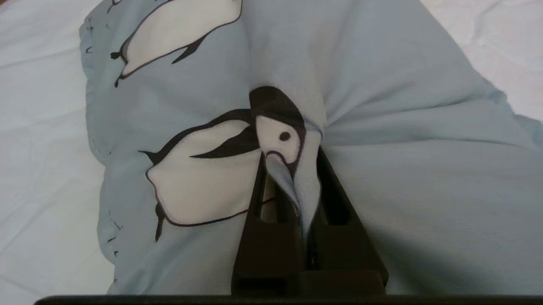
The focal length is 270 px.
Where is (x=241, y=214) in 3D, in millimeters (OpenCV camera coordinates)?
(-13, 25, 115)

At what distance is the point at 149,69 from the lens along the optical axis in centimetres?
16.7

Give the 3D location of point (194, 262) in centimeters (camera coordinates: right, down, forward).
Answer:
(-3.1, 4.3, 10.9)

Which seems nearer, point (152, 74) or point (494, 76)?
point (152, 74)

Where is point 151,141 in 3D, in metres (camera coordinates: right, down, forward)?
(-0.066, -0.008, 0.150)

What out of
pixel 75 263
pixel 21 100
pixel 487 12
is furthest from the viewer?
pixel 487 12

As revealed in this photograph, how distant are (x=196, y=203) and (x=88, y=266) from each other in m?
0.17

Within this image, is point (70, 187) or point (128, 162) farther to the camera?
point (70, 187)

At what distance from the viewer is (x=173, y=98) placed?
0.15 metres

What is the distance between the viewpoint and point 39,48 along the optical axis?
34.4 centimetres

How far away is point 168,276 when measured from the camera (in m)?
0.11

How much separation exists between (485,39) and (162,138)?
0.48 meters

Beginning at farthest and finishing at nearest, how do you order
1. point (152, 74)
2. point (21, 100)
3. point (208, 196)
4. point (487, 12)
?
point (487, 12), point (21, 100), point (152, 74), point (208, 196)

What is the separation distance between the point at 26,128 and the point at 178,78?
0.24 metres

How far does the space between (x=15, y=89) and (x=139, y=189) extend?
0.962 ft

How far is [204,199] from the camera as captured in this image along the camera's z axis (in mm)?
124

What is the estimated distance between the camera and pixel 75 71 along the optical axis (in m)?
0.33

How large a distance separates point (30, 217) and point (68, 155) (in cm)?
6.4

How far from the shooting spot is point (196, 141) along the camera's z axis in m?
0.14

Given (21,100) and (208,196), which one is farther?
(21,100)

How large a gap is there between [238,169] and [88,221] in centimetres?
19.6

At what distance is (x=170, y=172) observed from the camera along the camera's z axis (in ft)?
0.45

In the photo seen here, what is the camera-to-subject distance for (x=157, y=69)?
0.16 metres
